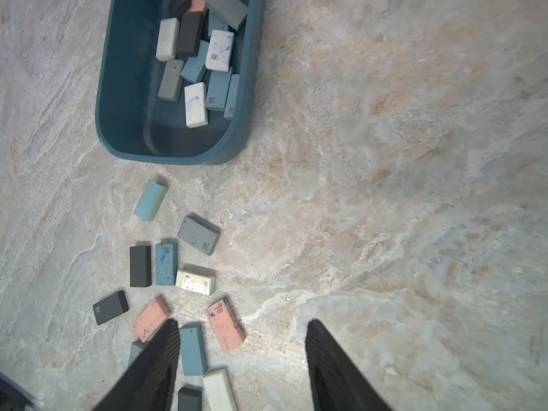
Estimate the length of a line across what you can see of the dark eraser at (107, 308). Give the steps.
True size: about 4.7 cm
Edges: (94, 315), (126, 299)
Size in pixels = sqrt((126 - 94)^2 + (315 - 299)^2) = 36 px
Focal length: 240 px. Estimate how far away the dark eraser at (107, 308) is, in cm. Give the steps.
Distance from the camera = focal length * true size / size in pixels = 240 * 4.7 / 36 = 31.3 cm
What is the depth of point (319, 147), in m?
0.243
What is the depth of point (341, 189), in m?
0.234
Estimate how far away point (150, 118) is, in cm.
30.4
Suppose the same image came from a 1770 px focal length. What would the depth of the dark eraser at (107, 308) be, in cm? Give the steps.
Distance from the camera = focal length * true size / size in pixels = 1770 * 4.7 / 36 = 231.1 cm
